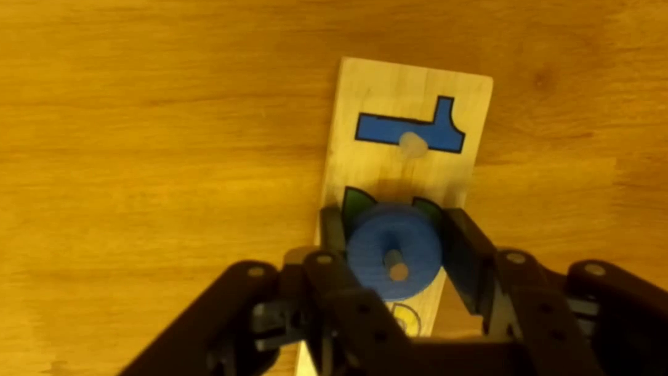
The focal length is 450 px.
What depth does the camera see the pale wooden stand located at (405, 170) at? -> 0.174m
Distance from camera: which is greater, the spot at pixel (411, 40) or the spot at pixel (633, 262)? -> the spot at pixel (633, 262)
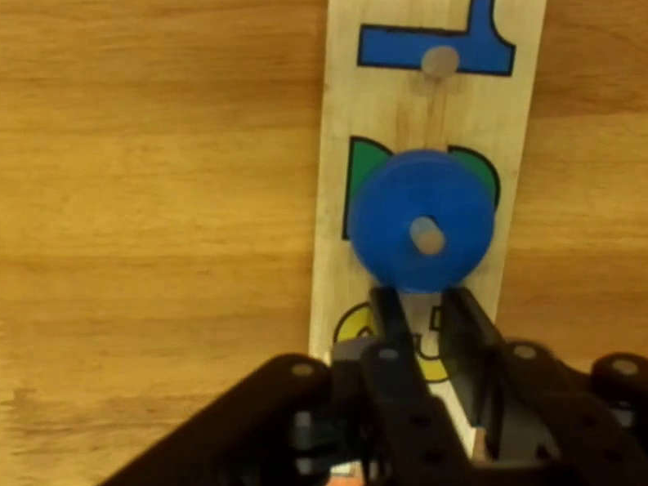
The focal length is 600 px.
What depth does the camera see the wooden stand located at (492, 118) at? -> 0.170m
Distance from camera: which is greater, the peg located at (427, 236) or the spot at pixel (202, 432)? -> the peg located at (427, 236)
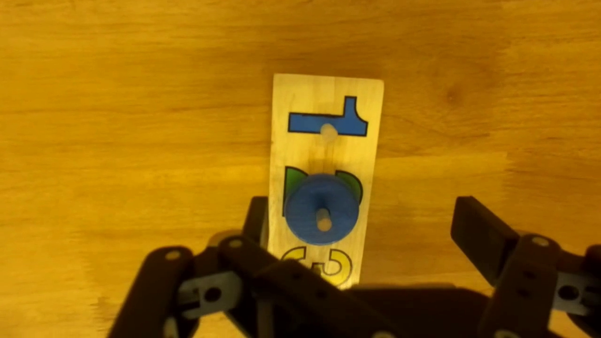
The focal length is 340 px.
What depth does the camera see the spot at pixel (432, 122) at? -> 0.187m
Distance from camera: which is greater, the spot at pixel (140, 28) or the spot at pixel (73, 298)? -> the spot at pixel (73, 298)
